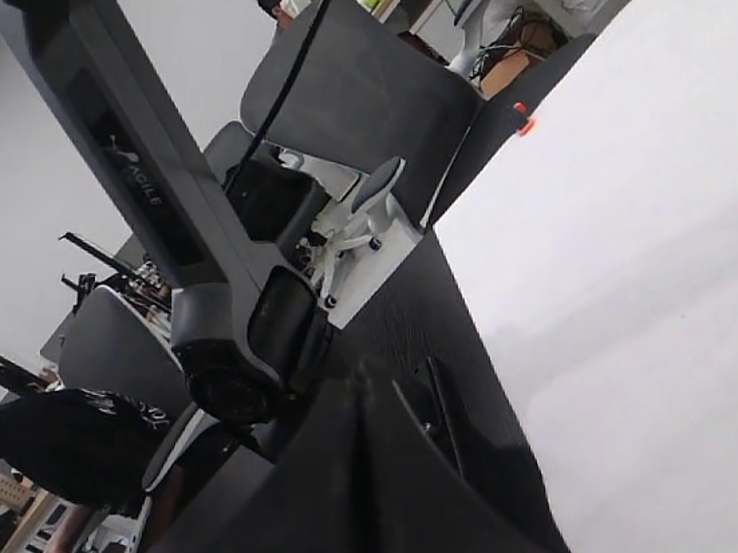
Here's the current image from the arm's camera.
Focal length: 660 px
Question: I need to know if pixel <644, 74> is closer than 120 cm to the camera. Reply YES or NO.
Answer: YES

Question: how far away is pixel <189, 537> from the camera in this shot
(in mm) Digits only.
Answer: 603

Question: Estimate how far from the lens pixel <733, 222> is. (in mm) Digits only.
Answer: 319

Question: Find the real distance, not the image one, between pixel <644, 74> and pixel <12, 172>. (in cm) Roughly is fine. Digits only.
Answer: 387

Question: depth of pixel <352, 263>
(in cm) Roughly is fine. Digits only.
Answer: 301

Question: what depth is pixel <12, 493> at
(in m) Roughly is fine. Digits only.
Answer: 2.72

